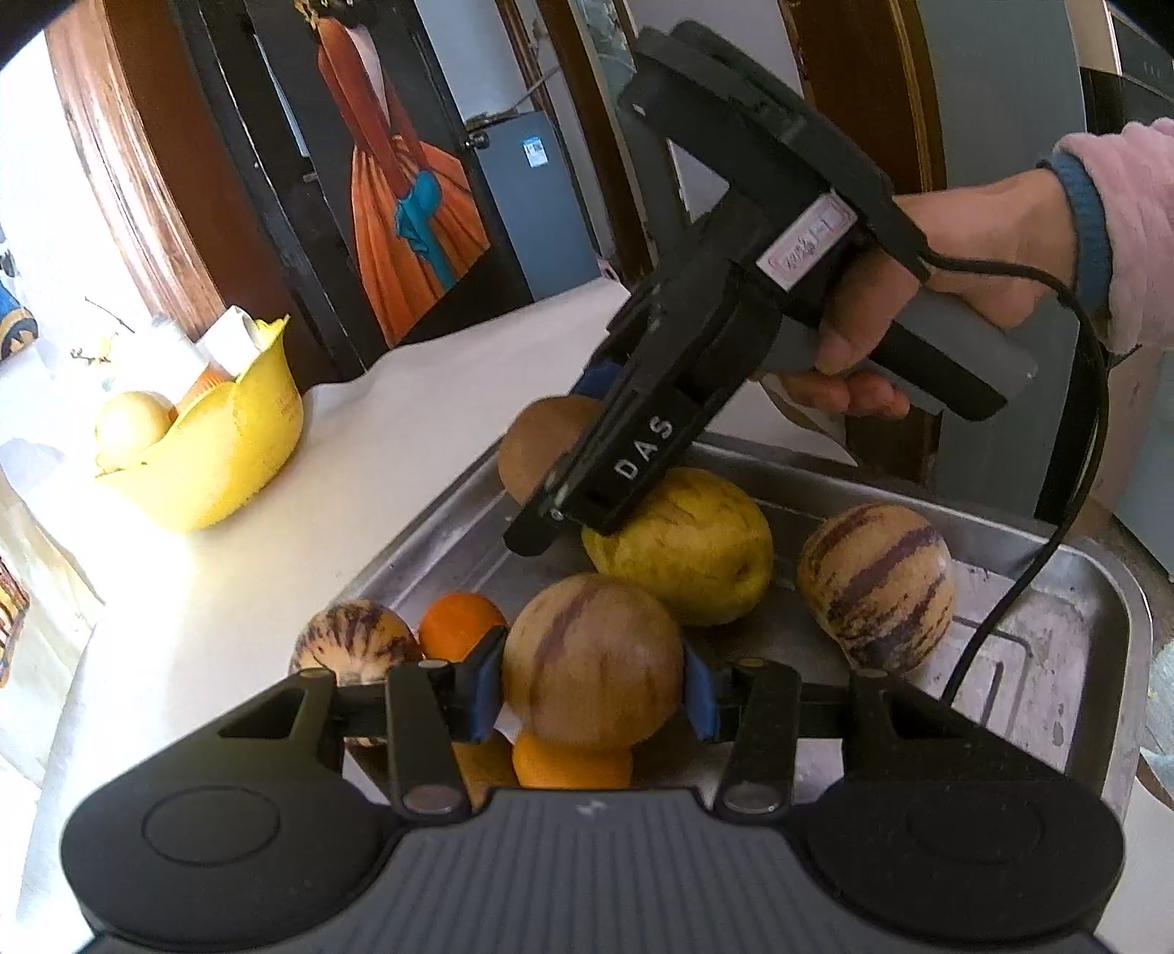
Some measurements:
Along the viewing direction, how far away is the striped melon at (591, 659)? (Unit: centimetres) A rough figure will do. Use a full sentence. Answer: The striped melon at (591, 659) appears at a camera distance of 12 centimeters.
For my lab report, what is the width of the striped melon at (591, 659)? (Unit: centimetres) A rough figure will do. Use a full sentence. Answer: The real width of the striped melon at (591, 659) is roughly 4 centimeters.
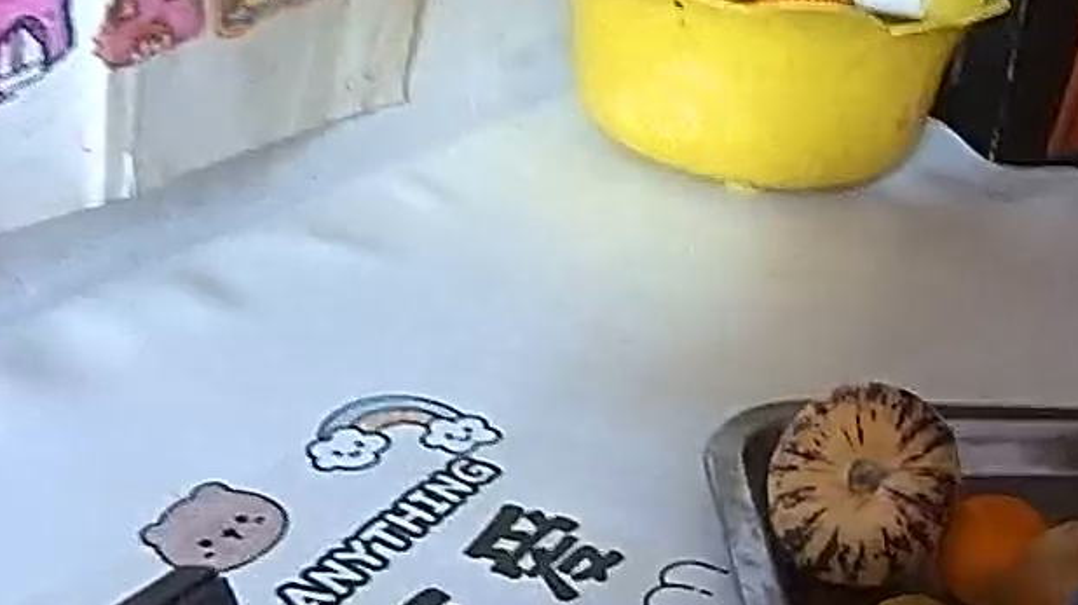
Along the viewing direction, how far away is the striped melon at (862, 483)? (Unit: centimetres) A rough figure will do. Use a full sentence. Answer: The striped melon at (862, 483) appears at a camera distance of 31 centimeters.
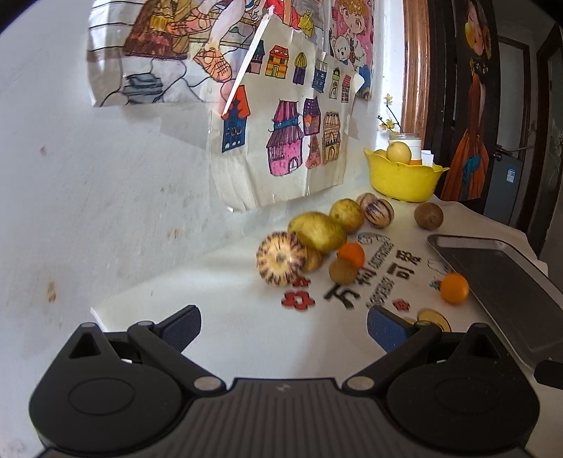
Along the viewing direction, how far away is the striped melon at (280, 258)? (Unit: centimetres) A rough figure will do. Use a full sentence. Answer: The striped melon at (280, 258) appears at a camera distance of 24 centimeters.
